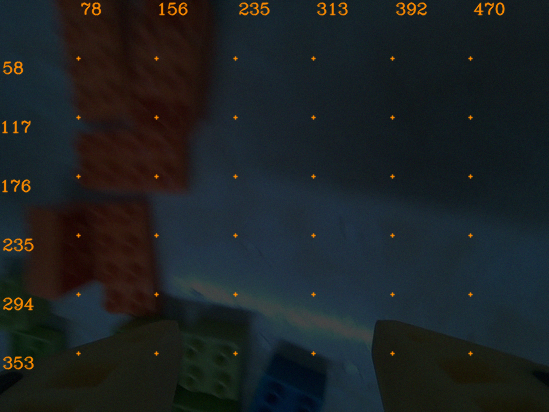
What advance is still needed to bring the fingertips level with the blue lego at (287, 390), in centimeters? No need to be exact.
4 centimeters

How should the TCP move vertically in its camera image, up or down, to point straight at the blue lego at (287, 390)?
down

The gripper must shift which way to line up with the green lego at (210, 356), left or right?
left

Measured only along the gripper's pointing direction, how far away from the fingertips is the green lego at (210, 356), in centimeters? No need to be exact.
5 centimeters

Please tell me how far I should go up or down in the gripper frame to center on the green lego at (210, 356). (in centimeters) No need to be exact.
down by 7 centimeters

